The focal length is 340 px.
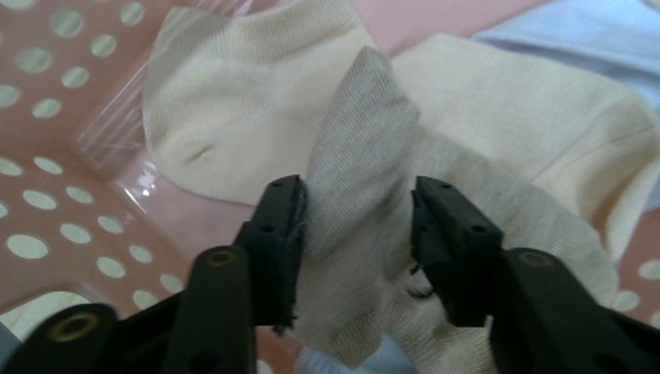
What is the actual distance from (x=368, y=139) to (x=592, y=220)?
87 mm

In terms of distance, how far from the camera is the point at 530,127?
0.368 ft

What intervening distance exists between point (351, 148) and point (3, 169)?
105 mm

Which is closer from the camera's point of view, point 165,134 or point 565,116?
point 565,116

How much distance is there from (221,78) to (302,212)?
74 millimetres

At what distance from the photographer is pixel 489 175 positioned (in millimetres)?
107

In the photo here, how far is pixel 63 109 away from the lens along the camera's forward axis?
12.3cm

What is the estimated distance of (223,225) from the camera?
139mm

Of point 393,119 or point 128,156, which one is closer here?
point 393,119

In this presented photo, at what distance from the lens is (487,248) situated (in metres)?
0.068

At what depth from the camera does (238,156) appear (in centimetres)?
13.5

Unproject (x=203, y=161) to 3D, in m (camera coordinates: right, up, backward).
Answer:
(-0.051, 0.010, -0.136)

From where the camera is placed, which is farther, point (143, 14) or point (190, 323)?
point (143, 14)

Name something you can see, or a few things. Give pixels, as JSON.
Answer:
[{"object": "clear plastic bag", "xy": [117, 148]}]

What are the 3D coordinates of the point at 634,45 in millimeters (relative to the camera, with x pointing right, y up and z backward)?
(106, 49, -118)

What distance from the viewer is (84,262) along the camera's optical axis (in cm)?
9.8

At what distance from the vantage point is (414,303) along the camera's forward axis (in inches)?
4.42

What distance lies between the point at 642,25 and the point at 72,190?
21.8 centimetres
